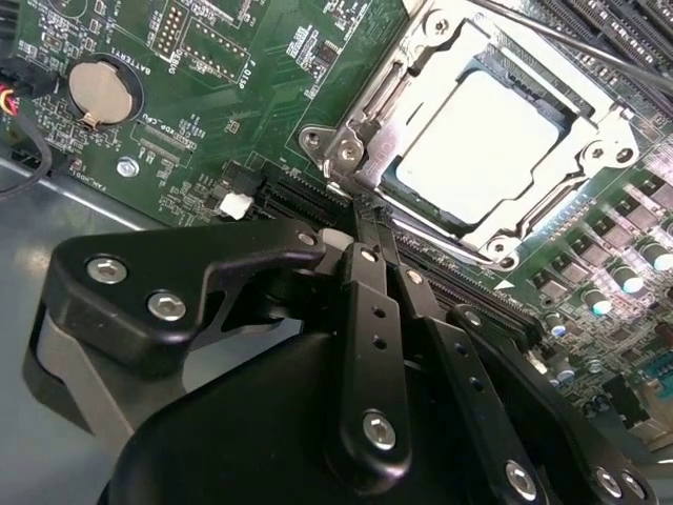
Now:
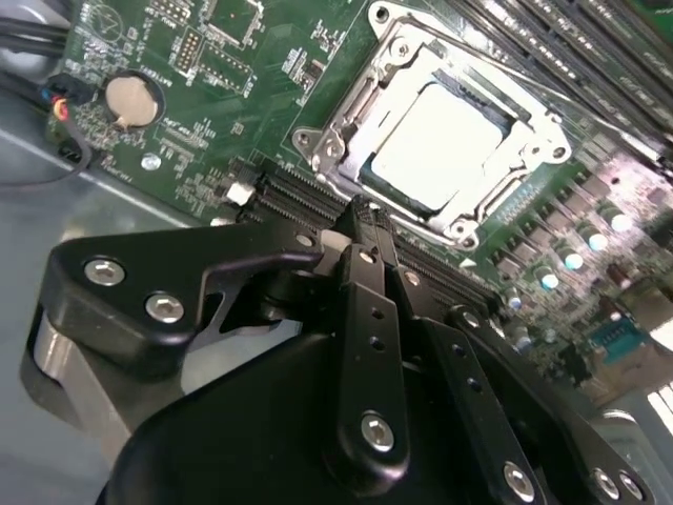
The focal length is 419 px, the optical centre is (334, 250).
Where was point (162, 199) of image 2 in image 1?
[143, 211]
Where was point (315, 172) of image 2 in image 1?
[327, 179]
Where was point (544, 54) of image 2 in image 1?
[617, 31]
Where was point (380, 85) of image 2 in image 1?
[409, 72]
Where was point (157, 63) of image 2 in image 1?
[131, 45]
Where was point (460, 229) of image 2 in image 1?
[499, 248]
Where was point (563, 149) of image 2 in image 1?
[629, 152]
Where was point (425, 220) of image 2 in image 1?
[458, 237]
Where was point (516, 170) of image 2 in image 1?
[571, 177]
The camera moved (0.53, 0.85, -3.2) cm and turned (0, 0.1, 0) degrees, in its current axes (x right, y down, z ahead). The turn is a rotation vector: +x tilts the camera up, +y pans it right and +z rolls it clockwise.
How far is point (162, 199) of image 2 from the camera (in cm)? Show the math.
Same point in image 1: (143, 211)
Lens distortion: small
Corrected for the turn = (143, 211) rotated by (0, -0.1, 0) degrees = (142, 211)
Disparity in x = 142 - 162 = -20 px
Pixels from centre = 142 - 334 = -192 px
Depth = (focal length × move right - pixels from centre × move ahead) / disparity = (419 × 0.53 - (-192) × (-3.2)) / (-20) = (222.07 - 614.4) / (-20) = -392.33 / (-20) = 19.6 cm
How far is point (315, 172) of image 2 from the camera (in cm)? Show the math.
Same point in image 1: (327, 179)
Lens distortion: small
Corrected for the turn = (327, 179) rotated by (0, -0.1, 0) degrees = (326, 179)
Disparity in x = 326 - 315 = 11 px
Pixels from centre = 326 - 334 = -8 px
Depth = (focal length × move right - pixels from centre × move ahead) / disparity = (419 × 0.53 - (-8) × (-3.2)) / 11 = (222.07 - 25.6) / 11 = 196.47 / 11 = 17.9 cm
